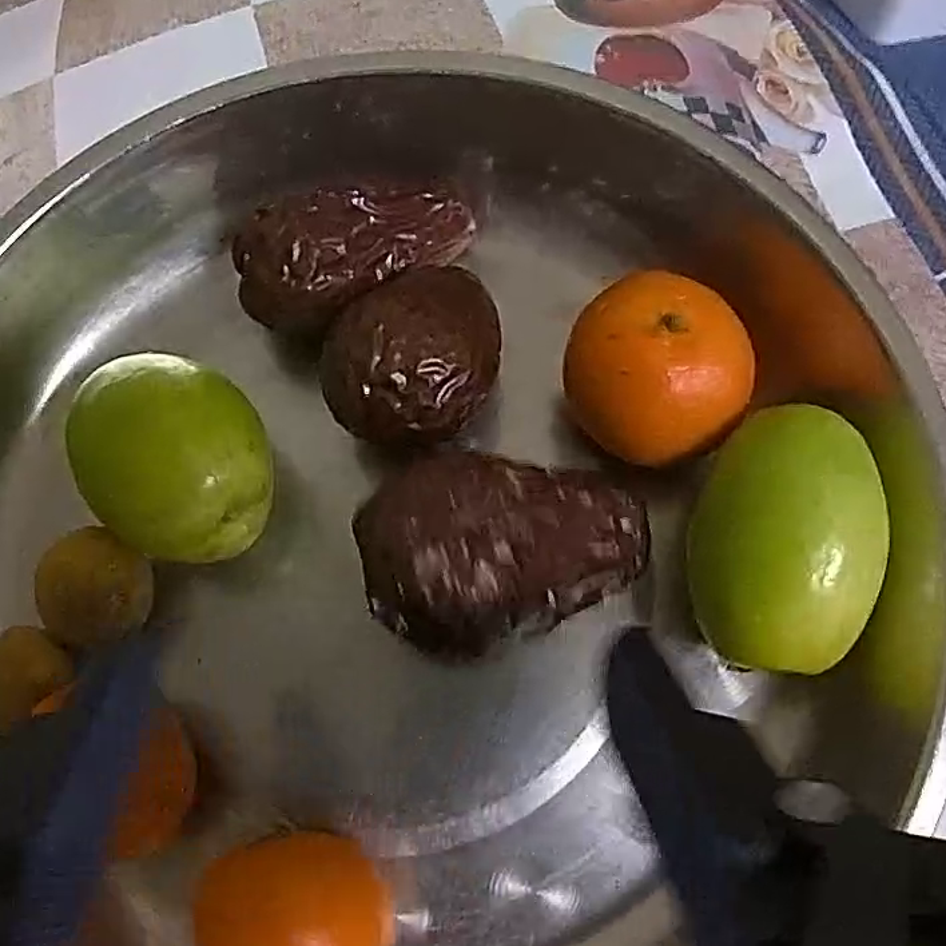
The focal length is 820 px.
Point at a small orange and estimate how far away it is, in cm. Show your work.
Location: (659, 358)
Edge pixels: (590, 301), (722, 434)
Span in pixels = √((722 - 590)² + (434 - 301)²) = 187 px
Real span ≈ 3.6 cm
Distance = focal length · real span / span in pixels = 820 · 3.6 / 187 = 15.8 cm
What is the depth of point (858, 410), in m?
0.145
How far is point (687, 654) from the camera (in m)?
0.155
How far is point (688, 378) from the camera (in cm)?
14.3
